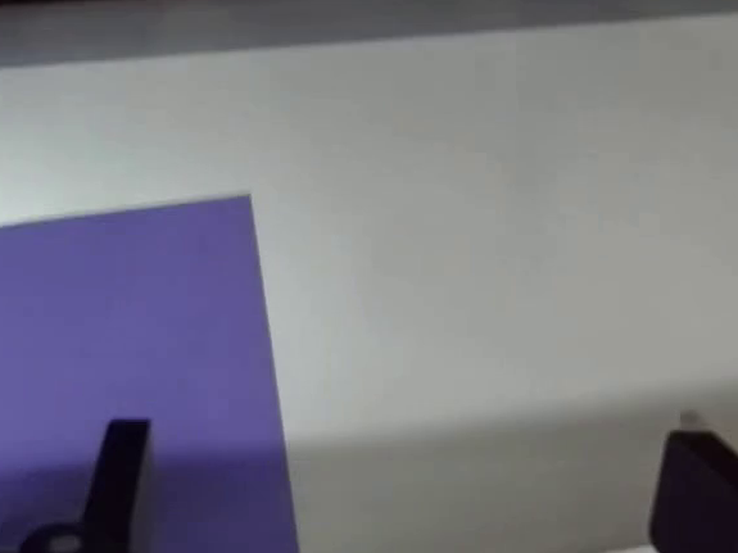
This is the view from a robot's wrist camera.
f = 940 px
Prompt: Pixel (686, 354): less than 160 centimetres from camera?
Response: yes

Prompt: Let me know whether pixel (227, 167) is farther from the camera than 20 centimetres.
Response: yes

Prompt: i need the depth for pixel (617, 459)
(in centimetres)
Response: approximately 68.9 centimetres

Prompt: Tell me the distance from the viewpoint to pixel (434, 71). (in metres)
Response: approximately 0.593 metres

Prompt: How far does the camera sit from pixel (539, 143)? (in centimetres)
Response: approximately 61.8 centimetres

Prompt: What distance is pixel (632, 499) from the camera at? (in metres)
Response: approximately 0.700 metres

